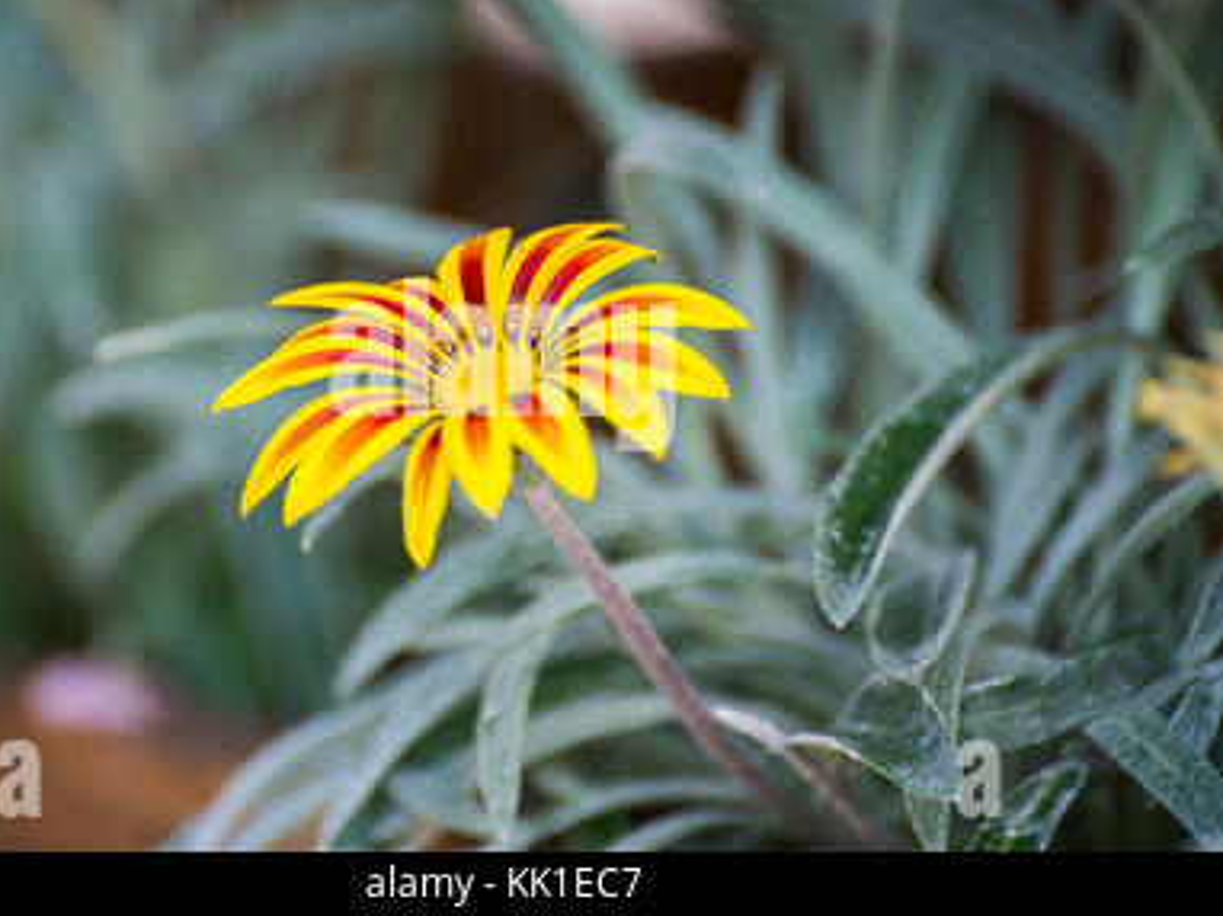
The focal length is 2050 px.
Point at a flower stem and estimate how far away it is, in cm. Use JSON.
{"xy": [651, 651], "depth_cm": 29.9}
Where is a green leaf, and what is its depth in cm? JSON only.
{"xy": [798, 229], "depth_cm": 39.1}
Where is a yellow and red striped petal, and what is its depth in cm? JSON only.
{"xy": [654, 309], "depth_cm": 27.9}
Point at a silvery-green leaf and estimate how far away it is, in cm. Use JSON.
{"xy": [914, 466], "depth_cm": 31.4}
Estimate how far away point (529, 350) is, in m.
0.286
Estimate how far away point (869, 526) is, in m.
0.304
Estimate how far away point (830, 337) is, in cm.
44.3
